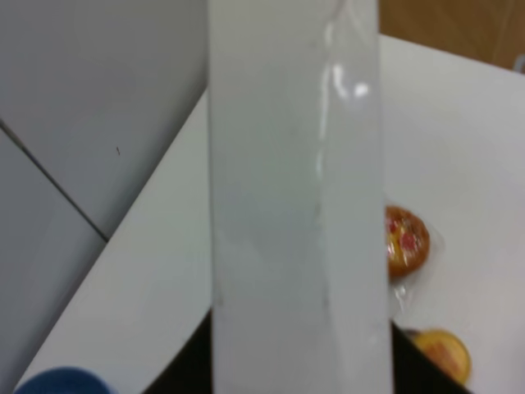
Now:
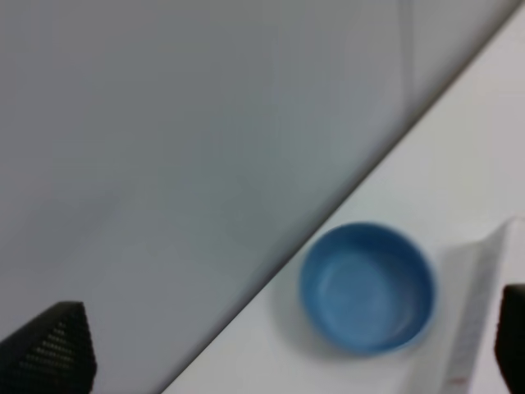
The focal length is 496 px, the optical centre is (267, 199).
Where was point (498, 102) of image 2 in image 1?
[154, 195]
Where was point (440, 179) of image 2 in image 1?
[108, 279]
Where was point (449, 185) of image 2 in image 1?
[117, 283]
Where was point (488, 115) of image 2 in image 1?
[147, 209]
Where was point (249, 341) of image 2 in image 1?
out of view
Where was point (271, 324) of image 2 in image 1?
out of view
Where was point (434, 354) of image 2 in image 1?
out of view
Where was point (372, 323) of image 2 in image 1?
out of view
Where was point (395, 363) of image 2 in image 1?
out of view
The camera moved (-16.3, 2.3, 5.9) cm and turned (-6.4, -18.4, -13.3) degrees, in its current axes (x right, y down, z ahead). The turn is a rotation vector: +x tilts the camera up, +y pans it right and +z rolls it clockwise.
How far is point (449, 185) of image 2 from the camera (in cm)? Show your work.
Same point in image 1: (117, 283)
Lens distortion: small
With the camera's turn undone = (117, 283) rotated by (6.4, 18.4, 13.3) degrees = (272, 208)
Shift in x = 272 - 449 = -177 px
Pixels from centre = 272 - 267 = 5 px
Depth = (focal length × move right - pixels from centre × move ahead) / shift = (496 × (-16.3) - 5 × 5.9) / (-177) = (-8084.8 - 29.5) / (-177) = -8114.3 / (-177) = 45.8 cm
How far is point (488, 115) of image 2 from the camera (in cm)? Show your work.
Same point in image 1: (147, 209)
Lens distortion: small
With the camera's turn undone = (147, 209) rotated by (6.4, 18.4, 13.3) degrees = (315, 145)
Shift in x = 315 - 488 = -173 px
Pixels from centre = 315 - 267 = 48 px
Depth = (focal length × move right - pixels from centre × move ahead) / shift = (496 × (-16.3) - 48 × 5.9) / (-173) = (-8084.8 - 283.2) / (-173) = -8368 / (-173) = 48.4 cm
